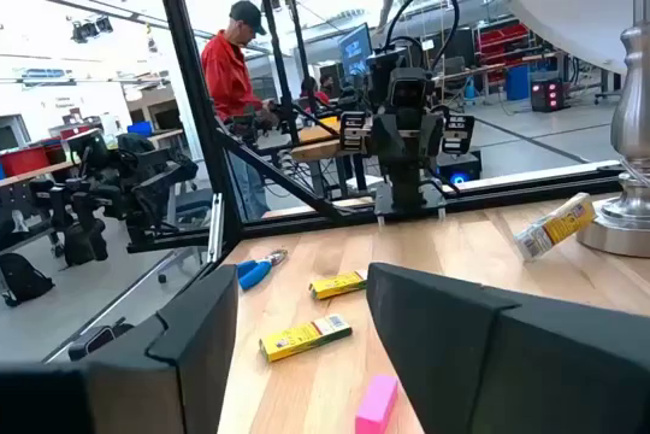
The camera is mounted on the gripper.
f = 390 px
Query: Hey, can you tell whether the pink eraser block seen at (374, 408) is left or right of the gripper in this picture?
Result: right
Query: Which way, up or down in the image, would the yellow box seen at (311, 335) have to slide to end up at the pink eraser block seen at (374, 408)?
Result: down
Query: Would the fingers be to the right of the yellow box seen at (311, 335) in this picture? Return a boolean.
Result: False
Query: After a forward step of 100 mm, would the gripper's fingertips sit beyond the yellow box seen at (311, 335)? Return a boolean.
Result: False
